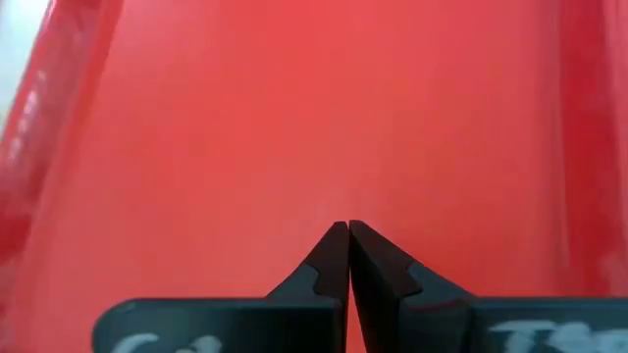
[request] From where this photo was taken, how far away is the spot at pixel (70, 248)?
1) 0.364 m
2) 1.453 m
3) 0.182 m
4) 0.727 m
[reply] 3
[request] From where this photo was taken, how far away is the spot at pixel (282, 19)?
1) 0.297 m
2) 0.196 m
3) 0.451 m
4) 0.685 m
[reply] 2
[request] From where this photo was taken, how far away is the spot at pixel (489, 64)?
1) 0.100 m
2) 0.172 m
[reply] 2
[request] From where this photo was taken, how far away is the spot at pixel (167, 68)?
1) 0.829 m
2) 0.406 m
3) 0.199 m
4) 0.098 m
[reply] 3
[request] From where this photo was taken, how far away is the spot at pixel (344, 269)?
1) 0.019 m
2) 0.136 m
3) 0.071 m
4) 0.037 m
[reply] 3
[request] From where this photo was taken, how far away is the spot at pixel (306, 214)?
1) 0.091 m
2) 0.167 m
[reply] 2
